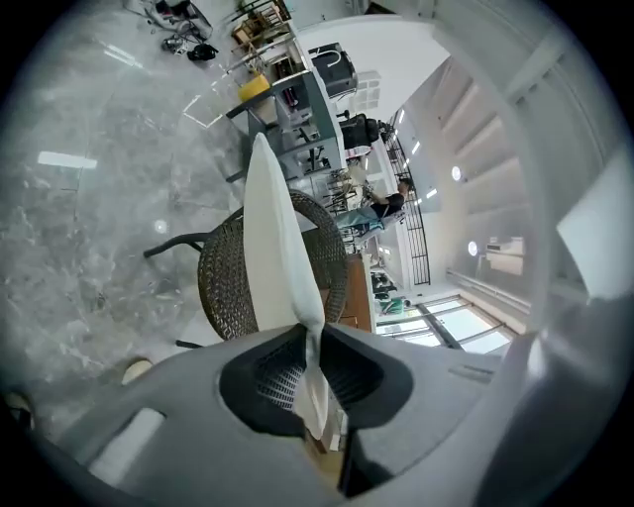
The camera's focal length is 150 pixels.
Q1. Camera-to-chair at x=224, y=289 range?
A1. 340 mm

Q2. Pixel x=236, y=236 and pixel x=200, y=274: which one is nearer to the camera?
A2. pixel x=200, y=274

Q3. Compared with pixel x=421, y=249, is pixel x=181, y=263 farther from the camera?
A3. no

